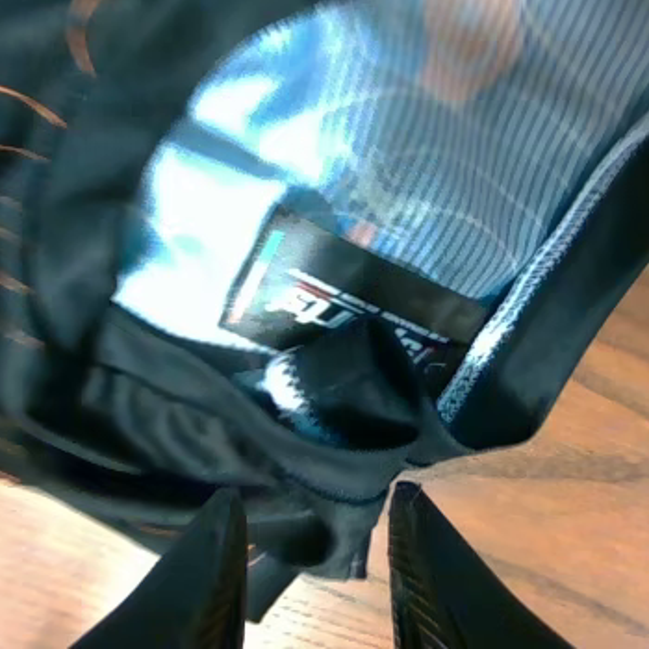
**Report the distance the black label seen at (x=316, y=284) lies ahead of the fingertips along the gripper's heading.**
44mm

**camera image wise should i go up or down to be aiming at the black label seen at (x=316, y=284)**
Up

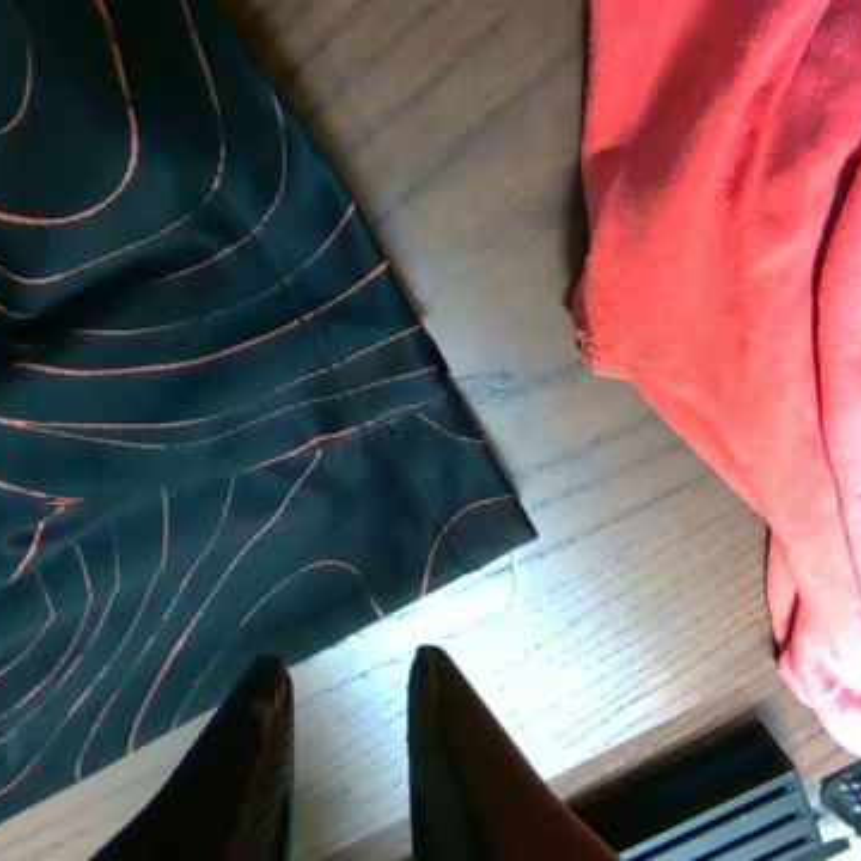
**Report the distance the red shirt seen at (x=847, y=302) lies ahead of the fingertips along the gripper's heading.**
87mm

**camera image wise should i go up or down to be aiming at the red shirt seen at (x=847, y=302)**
Up

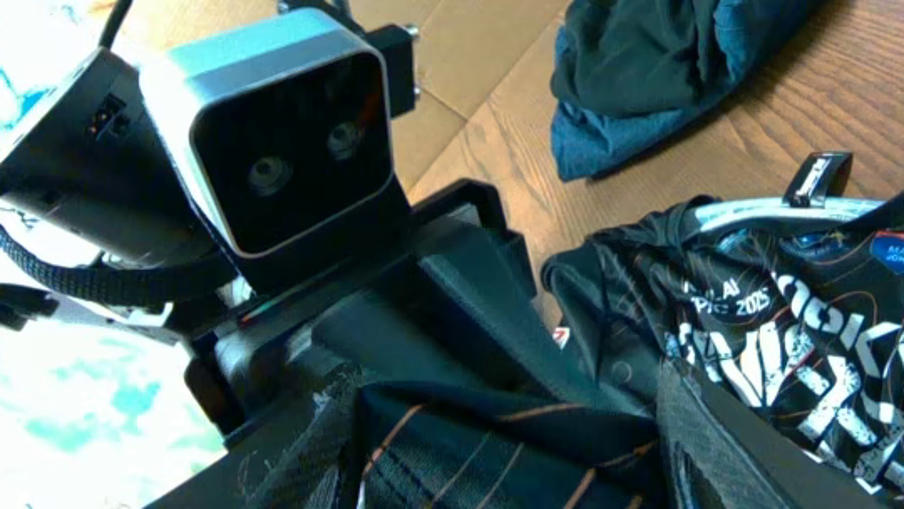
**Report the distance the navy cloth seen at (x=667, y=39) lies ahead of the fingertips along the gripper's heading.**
422mm

